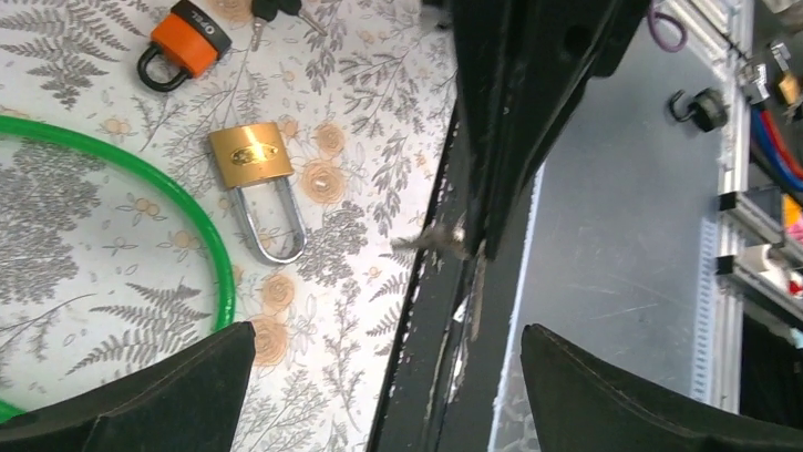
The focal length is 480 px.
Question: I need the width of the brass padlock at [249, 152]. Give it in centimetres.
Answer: 4.9 cm wide.

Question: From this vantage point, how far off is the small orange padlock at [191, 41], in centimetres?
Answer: 35.9 cm.

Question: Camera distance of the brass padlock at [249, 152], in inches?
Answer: The depth is 14.8 in.

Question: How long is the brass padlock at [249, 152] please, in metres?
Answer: Approximately 0.113 m.

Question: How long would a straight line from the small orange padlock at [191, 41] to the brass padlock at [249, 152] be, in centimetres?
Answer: Best guess: 9.2 cm.

